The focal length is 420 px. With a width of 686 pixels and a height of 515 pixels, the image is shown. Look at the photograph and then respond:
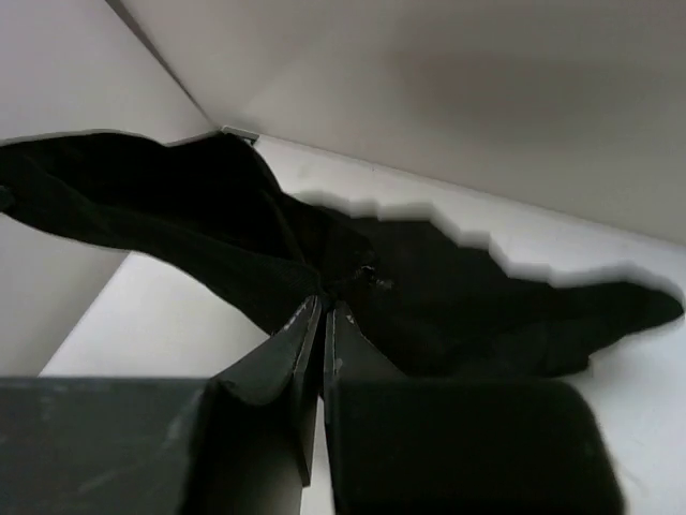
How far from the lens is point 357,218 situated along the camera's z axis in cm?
67.1

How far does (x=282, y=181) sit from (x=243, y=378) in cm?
72.3

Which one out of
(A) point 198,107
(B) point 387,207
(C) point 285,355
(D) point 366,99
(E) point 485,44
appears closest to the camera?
(C) point 285,355

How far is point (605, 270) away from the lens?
19.88 inches

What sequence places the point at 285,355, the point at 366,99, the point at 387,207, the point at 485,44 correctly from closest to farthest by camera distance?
the point at 285,355
the point at 485,44
the point at 366,99
the point at 387,207

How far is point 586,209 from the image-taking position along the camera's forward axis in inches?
20.61

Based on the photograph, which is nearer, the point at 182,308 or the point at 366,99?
the point at 366,99

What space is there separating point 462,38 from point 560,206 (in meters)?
0.266

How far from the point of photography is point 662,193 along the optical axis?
0.435 meters

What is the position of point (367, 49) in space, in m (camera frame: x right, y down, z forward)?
(0.027, -0.246, 0.480)

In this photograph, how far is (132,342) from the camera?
28.37 inches

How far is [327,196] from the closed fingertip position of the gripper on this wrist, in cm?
58.4

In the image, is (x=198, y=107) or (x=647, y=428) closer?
(x=647, y=428)

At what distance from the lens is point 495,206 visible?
0.599m

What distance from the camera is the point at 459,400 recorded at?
1.32 inches

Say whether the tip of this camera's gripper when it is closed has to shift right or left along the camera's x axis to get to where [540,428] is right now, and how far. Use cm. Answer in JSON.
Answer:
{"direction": "right", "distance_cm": 2.2}

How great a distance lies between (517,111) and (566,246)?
0.646ft

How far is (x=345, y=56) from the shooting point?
50.9 centimetres

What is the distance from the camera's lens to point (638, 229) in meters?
0.504

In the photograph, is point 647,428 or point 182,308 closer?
point 647,428

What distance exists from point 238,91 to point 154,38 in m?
0.166

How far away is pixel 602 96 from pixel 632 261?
0.736 ft

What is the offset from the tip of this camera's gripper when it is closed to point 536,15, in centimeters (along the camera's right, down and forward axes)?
(16.6, -22.2, 19.4)

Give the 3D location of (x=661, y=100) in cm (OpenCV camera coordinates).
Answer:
(26.8, -13.8, 34.9)

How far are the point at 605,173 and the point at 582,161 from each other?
0.089 feet

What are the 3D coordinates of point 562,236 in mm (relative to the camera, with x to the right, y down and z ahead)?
(286, -36, 545)

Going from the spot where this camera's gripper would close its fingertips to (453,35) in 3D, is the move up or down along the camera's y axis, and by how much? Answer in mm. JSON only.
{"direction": "up", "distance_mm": 236}
